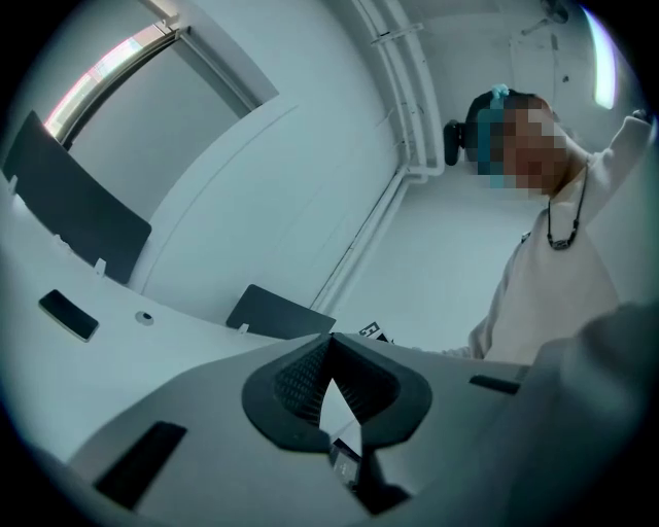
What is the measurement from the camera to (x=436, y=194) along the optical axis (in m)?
1.447

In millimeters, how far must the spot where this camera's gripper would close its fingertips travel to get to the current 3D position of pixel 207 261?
717

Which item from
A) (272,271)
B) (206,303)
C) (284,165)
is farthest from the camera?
(272,271)

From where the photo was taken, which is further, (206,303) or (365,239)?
(365,239)

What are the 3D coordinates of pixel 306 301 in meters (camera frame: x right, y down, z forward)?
(-0.168, 0.312, 1.105)

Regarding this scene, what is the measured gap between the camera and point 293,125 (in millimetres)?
647

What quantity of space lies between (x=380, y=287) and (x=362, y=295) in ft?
0.553

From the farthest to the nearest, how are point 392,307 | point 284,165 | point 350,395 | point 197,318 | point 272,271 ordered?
point 392,307 → point 272,271 → point 284,165 → point 197,318 → point 350,395

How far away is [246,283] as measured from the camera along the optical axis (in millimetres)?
743

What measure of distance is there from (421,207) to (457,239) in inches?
20.26

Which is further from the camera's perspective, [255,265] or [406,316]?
[406,316]

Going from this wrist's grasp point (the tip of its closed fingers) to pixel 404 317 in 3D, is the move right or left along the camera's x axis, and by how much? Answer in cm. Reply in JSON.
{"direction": "right", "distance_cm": 57.2}

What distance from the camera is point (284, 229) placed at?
820mm

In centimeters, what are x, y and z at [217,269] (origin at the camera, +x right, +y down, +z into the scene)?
(-50.9, 4.9, 62.0)

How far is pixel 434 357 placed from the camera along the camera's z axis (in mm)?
61

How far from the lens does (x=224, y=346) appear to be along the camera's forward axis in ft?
1.648

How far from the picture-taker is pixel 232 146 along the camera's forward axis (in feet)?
1.602

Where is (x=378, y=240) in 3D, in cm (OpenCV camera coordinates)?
(47.1, -17.5, 144.3)

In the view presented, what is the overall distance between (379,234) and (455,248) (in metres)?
0.704

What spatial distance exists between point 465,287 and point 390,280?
0.613 meters

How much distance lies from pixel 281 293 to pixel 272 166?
2.360 ft

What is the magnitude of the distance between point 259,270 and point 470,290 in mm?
1459

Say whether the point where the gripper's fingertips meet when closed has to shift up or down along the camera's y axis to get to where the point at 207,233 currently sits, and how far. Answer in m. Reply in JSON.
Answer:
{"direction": "up", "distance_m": 0.160}

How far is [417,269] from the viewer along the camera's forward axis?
3.976 feet

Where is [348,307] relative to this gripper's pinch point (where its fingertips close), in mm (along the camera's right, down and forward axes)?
(163, 379, 1221)

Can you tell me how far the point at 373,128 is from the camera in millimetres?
1071

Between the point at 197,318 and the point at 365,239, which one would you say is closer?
the point at 197,318
